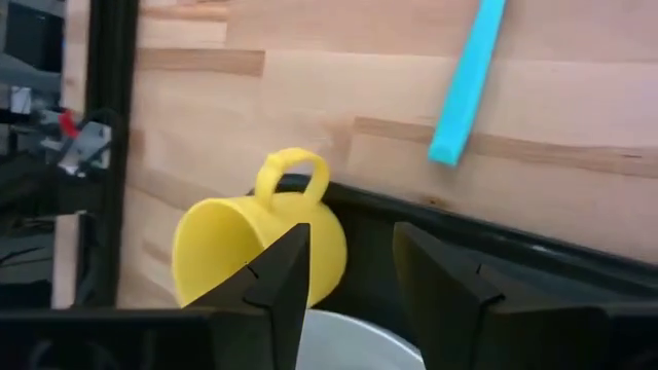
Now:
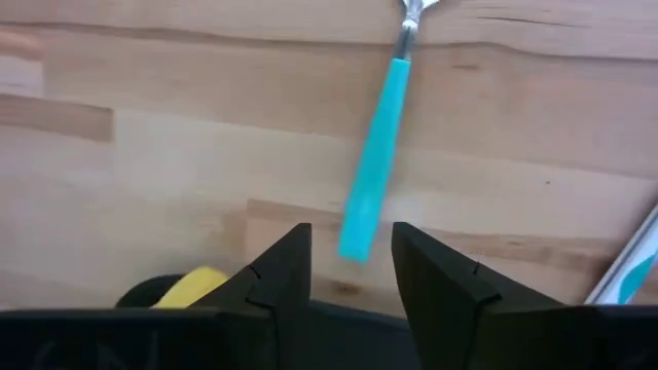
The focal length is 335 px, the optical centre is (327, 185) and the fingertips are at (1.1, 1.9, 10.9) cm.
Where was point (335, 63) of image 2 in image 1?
out of view
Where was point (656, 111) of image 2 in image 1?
out of view
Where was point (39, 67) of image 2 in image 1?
[225, 26]
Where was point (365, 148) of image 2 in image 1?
[460, 65]
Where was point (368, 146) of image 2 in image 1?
[463, 63]
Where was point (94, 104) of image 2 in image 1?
[254, 48]
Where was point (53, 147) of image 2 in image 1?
[224, 84]
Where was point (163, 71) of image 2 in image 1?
[306, 16]
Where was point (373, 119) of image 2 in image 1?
[469, 38]
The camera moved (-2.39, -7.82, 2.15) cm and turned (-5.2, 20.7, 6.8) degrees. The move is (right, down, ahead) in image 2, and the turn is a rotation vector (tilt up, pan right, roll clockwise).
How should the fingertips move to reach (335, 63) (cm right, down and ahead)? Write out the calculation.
Match in image 1: out of view, so can't triangulate
Estimated depth ~ 18.4 cm
Right of the camera = (x - centre x) * depth / focal length = (335 - 327) * 18.4 / 335 = 0.4 cm
Down from the camera = (y - centre y) * depth / focal length = (63 - 185) * 18.4 / 335 = -6.7 cm
From the fingertips = (right, down, depth) - fingertips = (0.4, -6.7, 18.4) - (1.1, 1.9, 10.9) = (-0.7, -8.6, 7.5) cm
Would the fingertips close on that exact spot? no
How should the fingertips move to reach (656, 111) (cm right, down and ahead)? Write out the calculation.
Match in image 1: out of view, so can't triangulate
Estimated depth ~ 15.8 cm
Right of the camera ~ 15.7 cm
Down from the camera ~ -3.5 cm
From the fingertips = (right, down, depth) - fingertips = (15.7, -3.5, 15.8) - (1.1, 1.9, 10.9) = (14.6, -5.4, 4.9) cm
Would the fingertips close on that exact spot? no
